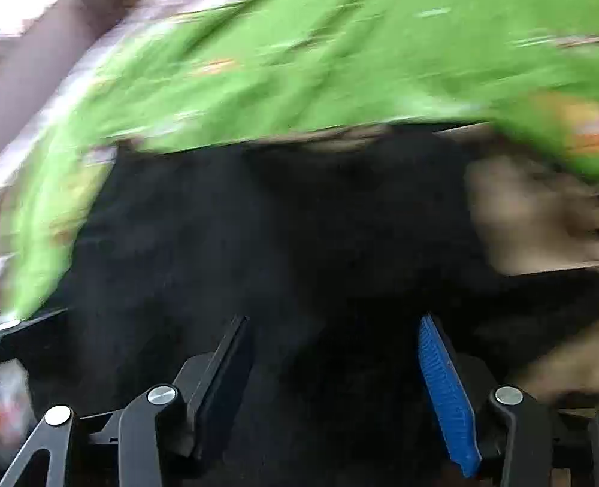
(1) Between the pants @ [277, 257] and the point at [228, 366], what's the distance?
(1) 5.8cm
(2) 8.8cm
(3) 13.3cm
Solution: 1
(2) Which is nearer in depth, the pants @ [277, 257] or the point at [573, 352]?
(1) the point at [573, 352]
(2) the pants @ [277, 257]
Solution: 1
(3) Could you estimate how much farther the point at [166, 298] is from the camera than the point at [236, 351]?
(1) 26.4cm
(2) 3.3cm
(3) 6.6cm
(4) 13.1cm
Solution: 3
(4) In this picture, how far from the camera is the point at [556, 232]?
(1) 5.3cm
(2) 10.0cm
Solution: 2
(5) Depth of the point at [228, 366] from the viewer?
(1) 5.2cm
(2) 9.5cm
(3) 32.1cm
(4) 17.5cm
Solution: 2
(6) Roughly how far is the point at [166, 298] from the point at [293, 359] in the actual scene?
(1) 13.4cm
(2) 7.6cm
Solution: 2
